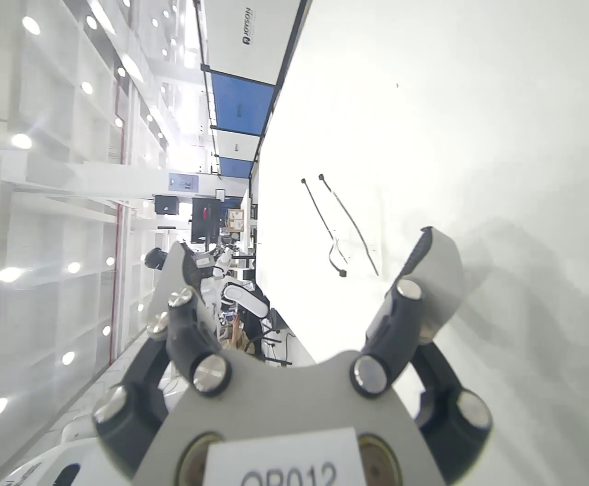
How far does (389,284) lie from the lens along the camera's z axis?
16.1 centimetres

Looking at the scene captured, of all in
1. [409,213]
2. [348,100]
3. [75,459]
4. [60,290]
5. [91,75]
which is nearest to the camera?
[409,213]

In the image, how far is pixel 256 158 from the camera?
204.58 inches

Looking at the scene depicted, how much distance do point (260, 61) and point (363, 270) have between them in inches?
129.89

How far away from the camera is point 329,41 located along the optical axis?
0.282m

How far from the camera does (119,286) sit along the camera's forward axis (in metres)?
5.725

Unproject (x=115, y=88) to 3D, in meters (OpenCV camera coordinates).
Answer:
(-5.128, -3.961, 5.719)

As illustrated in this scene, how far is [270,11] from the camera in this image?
6.795 ft

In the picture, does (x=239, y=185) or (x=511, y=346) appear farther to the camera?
(x=239, y=185)

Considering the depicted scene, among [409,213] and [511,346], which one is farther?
[409,213]

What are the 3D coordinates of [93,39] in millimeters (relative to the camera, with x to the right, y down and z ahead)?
(-5119, -4729, 5058)

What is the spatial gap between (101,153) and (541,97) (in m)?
7.912

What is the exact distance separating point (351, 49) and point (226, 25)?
2.865 meters

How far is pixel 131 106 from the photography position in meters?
5.875

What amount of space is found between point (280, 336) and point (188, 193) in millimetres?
4320

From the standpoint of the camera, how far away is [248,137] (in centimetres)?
433.6

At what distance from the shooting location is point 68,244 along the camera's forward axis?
15.660ft

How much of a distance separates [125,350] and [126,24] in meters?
8.654

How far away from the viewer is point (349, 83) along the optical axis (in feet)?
0.757

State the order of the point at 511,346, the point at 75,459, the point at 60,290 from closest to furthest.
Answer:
the point at 511,346 < the point at 75,459 < the point at 60,290

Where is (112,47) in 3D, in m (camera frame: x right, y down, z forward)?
(-5.000, -4.894, 5.478)

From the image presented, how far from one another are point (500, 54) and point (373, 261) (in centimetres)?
14.1

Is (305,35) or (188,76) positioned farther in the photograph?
(188,76)
